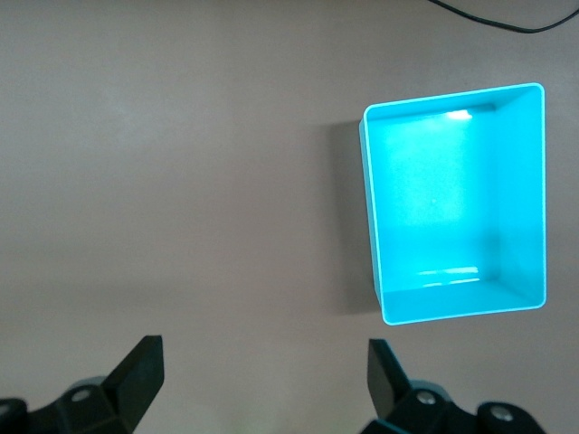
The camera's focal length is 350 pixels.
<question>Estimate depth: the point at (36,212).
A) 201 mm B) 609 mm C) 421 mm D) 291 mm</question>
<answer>B</answer>
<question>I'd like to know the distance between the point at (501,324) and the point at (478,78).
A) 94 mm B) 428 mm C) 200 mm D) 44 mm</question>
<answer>B</answer>
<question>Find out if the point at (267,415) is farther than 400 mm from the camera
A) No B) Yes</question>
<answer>B</answer>
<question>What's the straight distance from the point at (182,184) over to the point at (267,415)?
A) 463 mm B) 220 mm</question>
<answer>A</answer>
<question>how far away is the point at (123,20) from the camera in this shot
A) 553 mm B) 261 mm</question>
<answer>A</answer>
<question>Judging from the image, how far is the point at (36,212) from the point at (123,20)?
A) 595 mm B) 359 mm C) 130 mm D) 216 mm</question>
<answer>B</answer>
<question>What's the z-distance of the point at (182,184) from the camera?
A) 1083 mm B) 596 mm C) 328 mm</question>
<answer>B</answer>
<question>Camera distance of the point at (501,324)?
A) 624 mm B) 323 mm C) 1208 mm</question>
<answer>A</answer>
